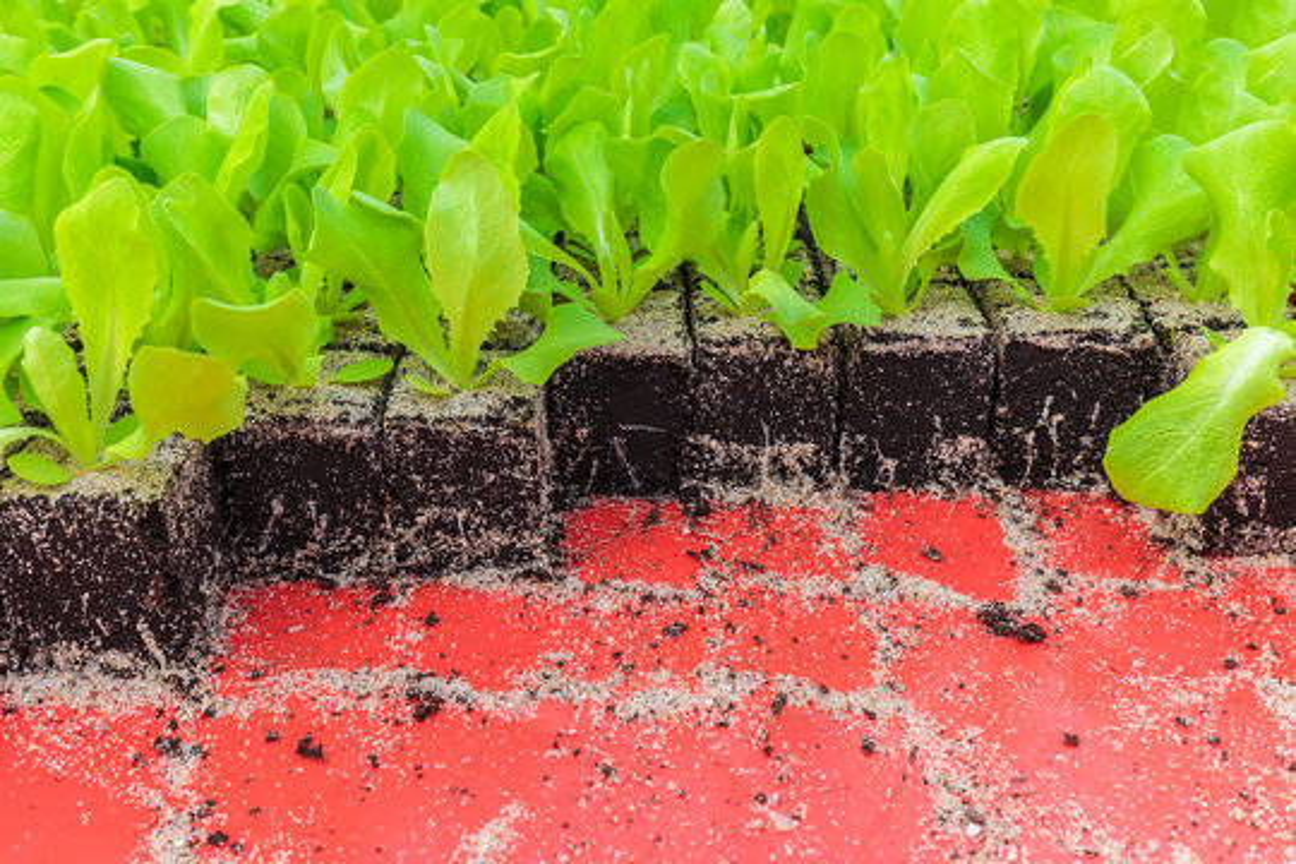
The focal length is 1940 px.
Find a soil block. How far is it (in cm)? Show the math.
Location: (306, 478)
Endpoints: (284, 574), (334, 354)
Size in the image = sqrt((334 - 284)**2 + (574 - 354)**2) = 226 px
Physical size ~ 5.4 cm
Depth = focal length * physical size / size in the image = 1940 * 5.4 / 226 = 46.4 cm
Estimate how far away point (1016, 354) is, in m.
0.484
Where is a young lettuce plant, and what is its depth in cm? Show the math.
Location: (447, 277)
Endpoints: (318, 188), (565, 358)
Size in the image = sqrt((565 - 318)**2 + (358 - 188)**2) = 300 px
Physical size ~ 6.9 cm
Depth = focal length * physical size / size in the image = 1940 * 6.9 / 300 = 44.6 cm
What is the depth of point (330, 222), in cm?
43.4
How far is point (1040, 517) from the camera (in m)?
0.492
